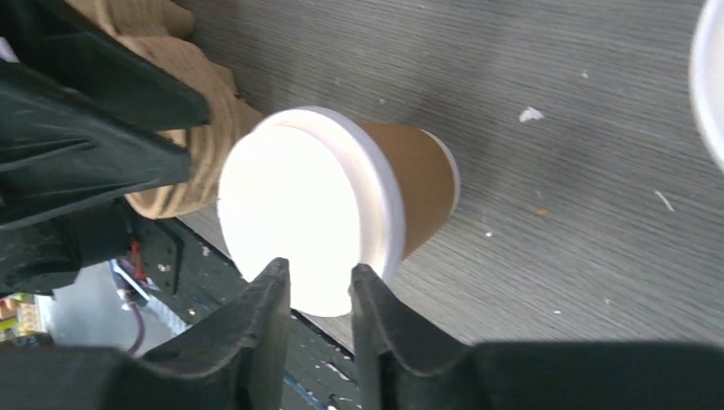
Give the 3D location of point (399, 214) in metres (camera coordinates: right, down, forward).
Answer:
(0.013, 0.004, 0.170)

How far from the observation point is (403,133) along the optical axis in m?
0.218

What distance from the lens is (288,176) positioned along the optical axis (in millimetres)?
173

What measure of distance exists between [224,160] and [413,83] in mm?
122

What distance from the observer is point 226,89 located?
276 millimetres

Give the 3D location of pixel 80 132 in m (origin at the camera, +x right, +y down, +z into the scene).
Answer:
(-0.102, -0.026, 0.156)

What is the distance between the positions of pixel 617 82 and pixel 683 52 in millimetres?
23

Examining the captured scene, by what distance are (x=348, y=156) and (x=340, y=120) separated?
0.055 feet

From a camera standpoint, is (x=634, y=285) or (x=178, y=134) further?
(x=178, y=134)

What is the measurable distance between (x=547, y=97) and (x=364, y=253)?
11.5 cm

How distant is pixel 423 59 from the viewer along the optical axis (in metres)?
0.243

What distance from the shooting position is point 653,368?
3.5 cm

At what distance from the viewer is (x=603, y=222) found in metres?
0.208

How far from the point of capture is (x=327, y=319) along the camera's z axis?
328 mm

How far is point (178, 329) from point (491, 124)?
388 mm

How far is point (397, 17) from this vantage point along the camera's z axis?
24.7 centimetres

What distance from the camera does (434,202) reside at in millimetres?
213

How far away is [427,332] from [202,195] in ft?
0.779

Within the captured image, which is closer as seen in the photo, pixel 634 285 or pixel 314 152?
pixel 314 152

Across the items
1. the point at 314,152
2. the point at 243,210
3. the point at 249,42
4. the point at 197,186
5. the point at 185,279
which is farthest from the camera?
the point at 185,279

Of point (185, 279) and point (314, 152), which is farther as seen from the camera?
point (185, 279)

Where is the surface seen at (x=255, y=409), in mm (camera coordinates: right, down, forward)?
(-19, 36, 78)

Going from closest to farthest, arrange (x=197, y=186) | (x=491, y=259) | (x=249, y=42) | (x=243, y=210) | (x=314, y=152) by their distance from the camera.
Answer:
(x=314, y=152) → (x=243, y=210) → (x=491, y=259) → (x=197, y=186) → (x=249, y=42)
